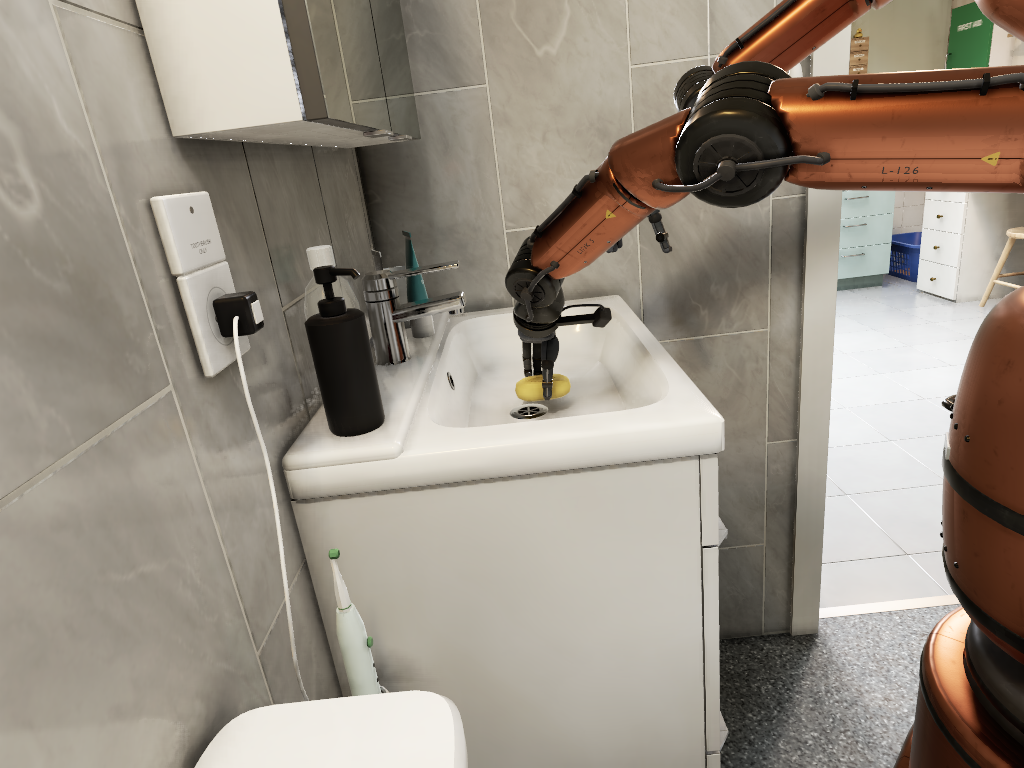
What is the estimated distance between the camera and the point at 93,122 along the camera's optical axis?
0.421 metres

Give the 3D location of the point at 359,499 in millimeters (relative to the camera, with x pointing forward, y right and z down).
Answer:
(672, -161, 122)

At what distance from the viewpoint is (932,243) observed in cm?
403.7

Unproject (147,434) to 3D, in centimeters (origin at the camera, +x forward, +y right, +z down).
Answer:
(44.2, -25.3, 3.5)

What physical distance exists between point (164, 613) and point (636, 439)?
17.12 inches

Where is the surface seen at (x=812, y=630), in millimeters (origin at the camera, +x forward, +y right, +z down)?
(1530, 723, 593)

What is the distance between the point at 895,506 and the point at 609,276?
1384 mm

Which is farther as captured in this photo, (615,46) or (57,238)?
(615,46)

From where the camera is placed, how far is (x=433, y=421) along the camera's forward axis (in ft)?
2.394

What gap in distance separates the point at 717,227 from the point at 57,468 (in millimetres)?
1136

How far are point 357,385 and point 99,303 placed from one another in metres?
0.284

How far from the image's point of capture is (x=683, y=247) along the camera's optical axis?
48.52 inches

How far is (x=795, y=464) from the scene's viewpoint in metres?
1.393

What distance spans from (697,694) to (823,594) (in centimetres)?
108.1

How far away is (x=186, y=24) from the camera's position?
1.608ft

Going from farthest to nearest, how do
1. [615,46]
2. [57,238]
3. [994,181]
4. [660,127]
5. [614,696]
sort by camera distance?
[615,46] > [614,696] > [660,127] > [994,181] > [57,238]

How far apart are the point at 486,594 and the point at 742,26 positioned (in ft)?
3.404

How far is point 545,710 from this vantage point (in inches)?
30.44

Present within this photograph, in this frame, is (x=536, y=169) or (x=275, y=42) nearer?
(x=275, y=42)

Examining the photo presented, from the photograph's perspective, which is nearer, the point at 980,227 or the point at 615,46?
the point at 615,46

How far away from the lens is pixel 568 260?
72.2 cm

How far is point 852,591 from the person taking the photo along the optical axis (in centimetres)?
165.6

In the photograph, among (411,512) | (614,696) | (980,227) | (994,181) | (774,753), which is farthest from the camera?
(980,227)
